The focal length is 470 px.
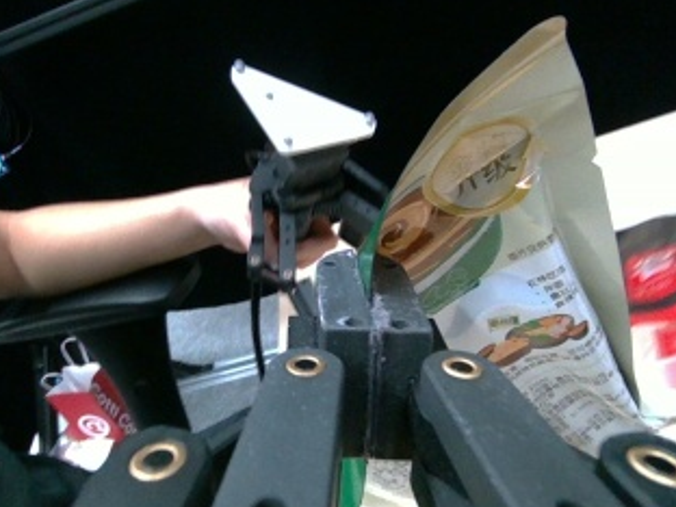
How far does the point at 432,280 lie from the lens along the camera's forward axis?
5.65 inches

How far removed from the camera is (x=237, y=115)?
1078 mm

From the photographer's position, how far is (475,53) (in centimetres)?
104.9

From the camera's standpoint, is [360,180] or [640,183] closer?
[360,180]

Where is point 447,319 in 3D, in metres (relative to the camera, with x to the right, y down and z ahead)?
(0.036, 0.022, 0.160)

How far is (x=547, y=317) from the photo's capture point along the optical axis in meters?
0.16

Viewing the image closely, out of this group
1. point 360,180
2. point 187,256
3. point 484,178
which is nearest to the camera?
point 484,178

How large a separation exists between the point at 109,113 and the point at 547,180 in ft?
3.75

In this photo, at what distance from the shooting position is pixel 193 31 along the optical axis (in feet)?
3.19

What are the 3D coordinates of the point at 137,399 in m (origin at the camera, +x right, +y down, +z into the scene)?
(-0.228, 0.167, 0.519)

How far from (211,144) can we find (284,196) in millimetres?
864

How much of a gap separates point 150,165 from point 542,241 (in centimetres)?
114.3

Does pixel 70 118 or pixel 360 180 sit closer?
pixel 360 180

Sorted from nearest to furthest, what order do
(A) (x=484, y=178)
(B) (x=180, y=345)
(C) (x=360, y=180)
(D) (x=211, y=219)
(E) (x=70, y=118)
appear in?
(A) (x=484, y=178) < (C) (x=360, y=180) < (D) (x=211, y=219) < (E) (x=70, y=118) < (B) (x=180, y=345)

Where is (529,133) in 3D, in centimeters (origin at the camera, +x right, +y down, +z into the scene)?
(4.2, -2.7, 10.7)

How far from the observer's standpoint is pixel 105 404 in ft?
3.73

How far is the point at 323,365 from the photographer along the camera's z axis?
0.236 feet

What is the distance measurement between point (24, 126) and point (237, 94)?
510 mm

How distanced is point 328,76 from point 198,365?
90.4cm

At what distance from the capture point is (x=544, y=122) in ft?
0.35

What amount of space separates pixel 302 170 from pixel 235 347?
1.15 meters

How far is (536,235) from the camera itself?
0.438ft

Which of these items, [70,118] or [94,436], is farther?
[94,436]
